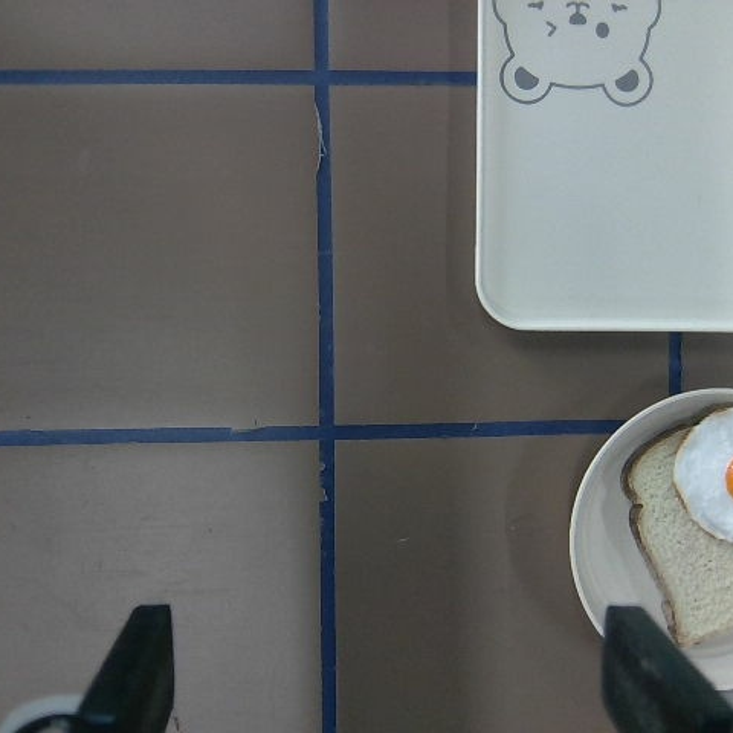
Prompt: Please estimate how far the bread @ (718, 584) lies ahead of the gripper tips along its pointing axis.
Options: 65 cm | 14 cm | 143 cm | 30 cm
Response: 30 cm

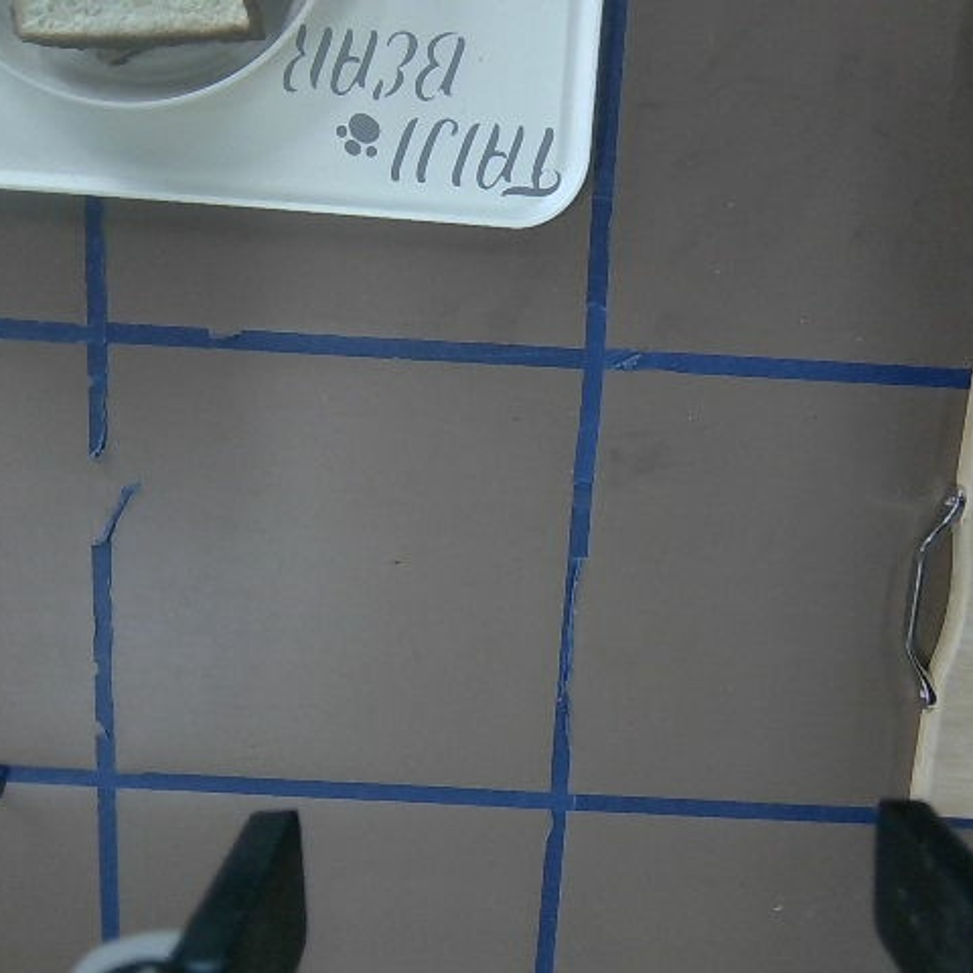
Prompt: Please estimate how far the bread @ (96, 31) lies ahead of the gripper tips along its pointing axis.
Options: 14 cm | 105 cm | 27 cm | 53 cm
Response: 27 cm

